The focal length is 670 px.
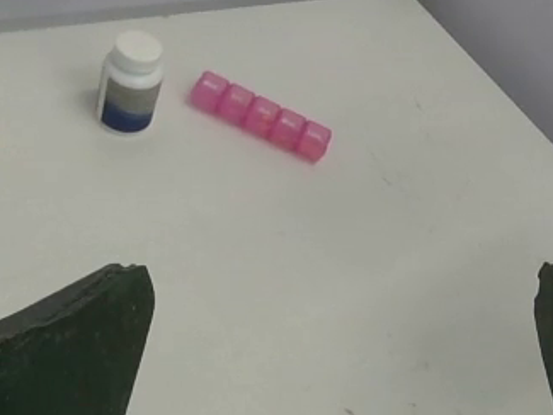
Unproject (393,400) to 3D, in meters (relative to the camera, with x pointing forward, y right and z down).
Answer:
(0.537, 0.096, 0.157)

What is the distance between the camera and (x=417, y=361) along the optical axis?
568 mm

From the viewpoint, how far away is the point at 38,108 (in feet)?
1.993

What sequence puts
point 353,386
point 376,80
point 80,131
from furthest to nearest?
point 376,80 → point 80,131 → point 353,386

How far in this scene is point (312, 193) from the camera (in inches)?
25.62

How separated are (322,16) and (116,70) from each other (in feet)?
1.192

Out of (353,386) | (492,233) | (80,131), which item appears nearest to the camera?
(353,386)

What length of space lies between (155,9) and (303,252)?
0.348 meters

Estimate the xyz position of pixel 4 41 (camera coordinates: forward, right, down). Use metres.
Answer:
(0.643, -0.253, -0.156)

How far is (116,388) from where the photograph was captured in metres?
0.134

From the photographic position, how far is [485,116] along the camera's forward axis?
2.722 feet

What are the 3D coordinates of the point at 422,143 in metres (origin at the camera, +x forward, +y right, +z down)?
(0.754, 0.168, -0.073)

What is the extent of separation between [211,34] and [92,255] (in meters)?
0.322

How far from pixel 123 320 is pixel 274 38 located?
0.684m

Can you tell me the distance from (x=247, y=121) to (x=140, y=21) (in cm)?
17.5

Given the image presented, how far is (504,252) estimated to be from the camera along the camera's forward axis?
685 millimetres

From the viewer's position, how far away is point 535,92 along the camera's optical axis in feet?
2.917

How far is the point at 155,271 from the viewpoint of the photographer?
543 mm

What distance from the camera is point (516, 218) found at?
726 millimetres

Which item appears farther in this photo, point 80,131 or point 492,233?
point 492,233

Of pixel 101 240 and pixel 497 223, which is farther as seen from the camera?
pixel 497 223

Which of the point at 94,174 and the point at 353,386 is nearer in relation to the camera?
the point at 353,386

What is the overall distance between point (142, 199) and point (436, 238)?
0.954ft
